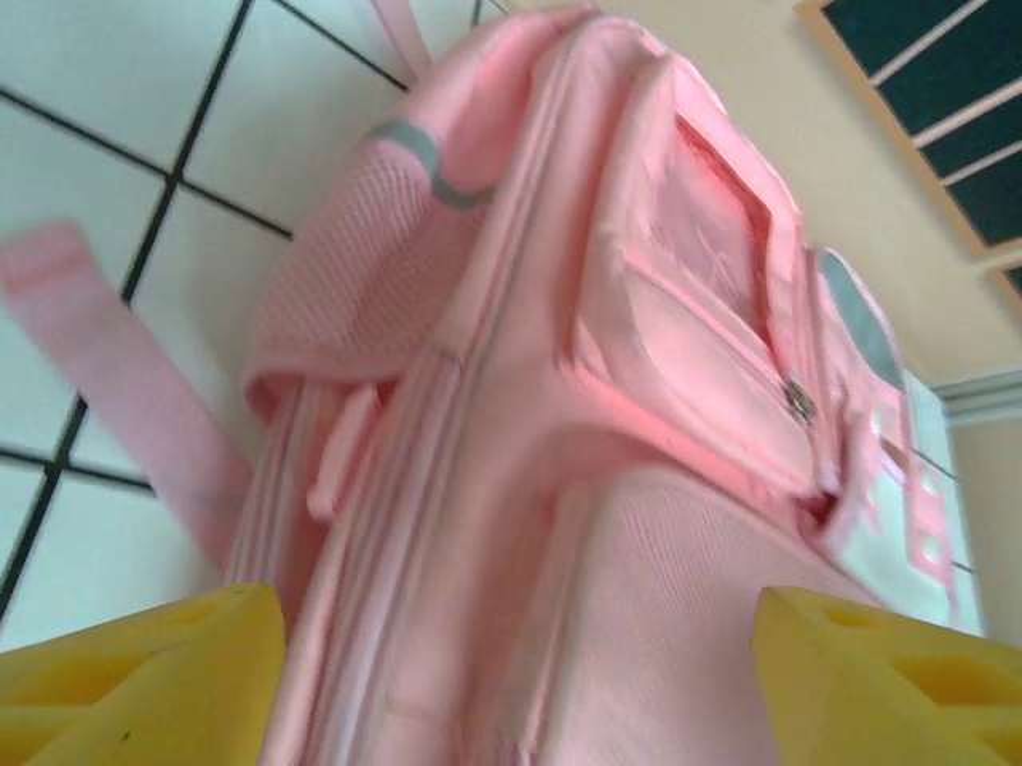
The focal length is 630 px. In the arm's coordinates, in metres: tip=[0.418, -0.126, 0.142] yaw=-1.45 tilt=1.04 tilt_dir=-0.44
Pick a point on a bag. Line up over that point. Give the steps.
Bag: at (577, 402)
Spot straight below the gripper: (211, 616)
Error right in the image ~ 0.053 m
Error up in the image ~ 0.054 m
Image right, in the arm's axes = (cos(yaw), sin(yaw)) = (cos(-1.45), sin(-1.45)) = (0.121, -0.993)
Image up, in the arm's axes = (-sin(yaw), cos(yaw)) = (0.993, 0.121)
Move = error right * image right + error up * image up = 0.053 * (0.121, -0.993) + 0.054 * (0.993, 0.121) = (0.060, -0.046) m
Goal = tip + move = (0.418, -0.126) + (0.060, -0.046) = (0.478, -0.172) m
Distance to move = sqrt(0.060**2 + (-0.046)**2) = 0.076 m
Lined up to begin with (within 0.02 m)? 0.076 >= 0.02, so no
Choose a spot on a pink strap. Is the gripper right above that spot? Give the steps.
Pink strap: at (69, 310)
Spot straight below the gripper: (211, 616)
Error right in the image ~ -0.053 m
Error up in the image ~ 0.083 m
Image right, in the arm's axes = (cos(yaw), sin(yaw)) = (cos(-1.45), sin(-1.45)) = (0.121, -0.993)
Image up, in the arm's axes = (-sin(yaw), cos(yaw)) = (0.993, 0.121)
Move = error right * image right + error up * image up = -0.053 * (0.121, -0.993) + 0.083 * (0.993, 0.121) = (0.076, 0.063) m
Goal = tip + move = (0.418, -0.126) + (0.076, 0.063) = (0.494, -0.063) m
Distance to move = sqrt(0.076**2 + 0.063**2) = 0.099 m
Lined up (within 0.02 m)? 0.099 >= 0.02, so no
